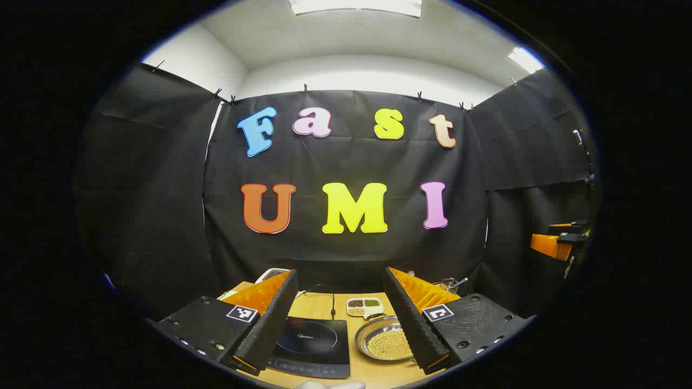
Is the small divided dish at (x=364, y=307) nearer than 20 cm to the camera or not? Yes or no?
no
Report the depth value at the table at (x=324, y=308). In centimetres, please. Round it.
59
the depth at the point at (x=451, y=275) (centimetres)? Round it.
82
